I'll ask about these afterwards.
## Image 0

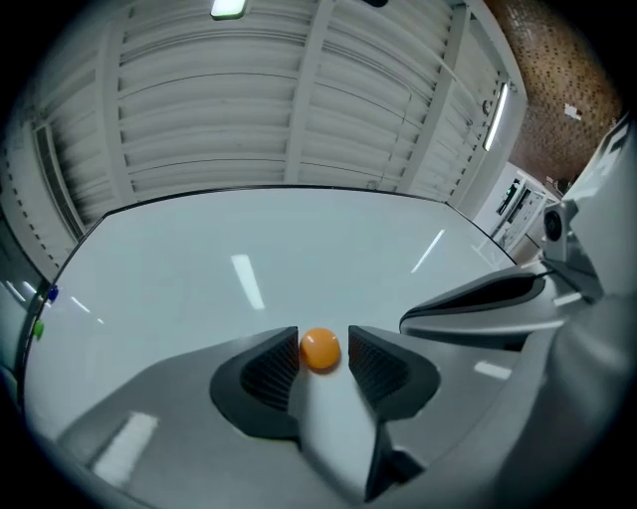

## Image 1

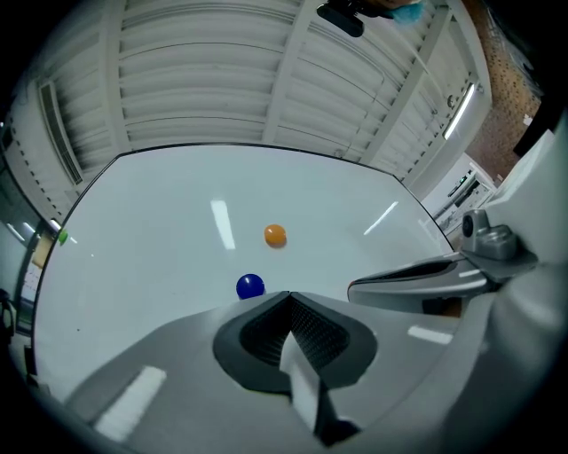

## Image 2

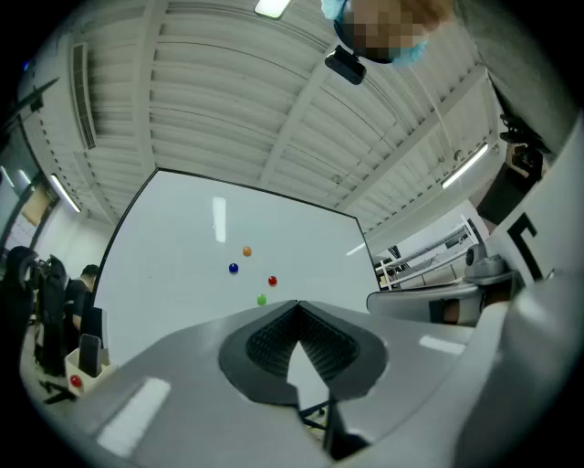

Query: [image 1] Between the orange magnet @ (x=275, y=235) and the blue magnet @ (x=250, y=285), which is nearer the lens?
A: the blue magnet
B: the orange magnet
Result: A
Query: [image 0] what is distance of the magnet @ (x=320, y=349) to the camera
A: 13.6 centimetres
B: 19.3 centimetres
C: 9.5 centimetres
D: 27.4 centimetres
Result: C
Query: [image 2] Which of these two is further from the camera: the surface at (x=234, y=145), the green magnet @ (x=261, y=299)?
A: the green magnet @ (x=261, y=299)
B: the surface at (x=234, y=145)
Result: B
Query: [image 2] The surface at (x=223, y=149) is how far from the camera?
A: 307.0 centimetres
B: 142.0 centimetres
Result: B
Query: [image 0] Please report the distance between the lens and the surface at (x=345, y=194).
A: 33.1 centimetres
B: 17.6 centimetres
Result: A
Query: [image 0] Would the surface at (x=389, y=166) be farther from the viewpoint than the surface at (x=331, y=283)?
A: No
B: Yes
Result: B
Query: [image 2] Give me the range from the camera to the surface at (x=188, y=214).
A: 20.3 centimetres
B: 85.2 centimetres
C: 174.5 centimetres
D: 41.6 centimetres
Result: D
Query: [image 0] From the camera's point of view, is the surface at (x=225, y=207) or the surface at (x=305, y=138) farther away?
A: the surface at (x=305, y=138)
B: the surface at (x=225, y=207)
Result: A
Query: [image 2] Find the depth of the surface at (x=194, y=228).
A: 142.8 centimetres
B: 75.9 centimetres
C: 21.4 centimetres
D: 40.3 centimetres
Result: D
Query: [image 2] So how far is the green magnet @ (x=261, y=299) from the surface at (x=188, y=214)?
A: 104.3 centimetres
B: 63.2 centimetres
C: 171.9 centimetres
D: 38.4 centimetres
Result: D
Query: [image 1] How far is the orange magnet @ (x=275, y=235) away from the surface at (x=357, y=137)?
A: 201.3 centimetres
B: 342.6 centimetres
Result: A
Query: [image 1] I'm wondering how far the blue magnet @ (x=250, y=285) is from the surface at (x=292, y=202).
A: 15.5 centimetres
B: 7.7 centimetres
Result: A
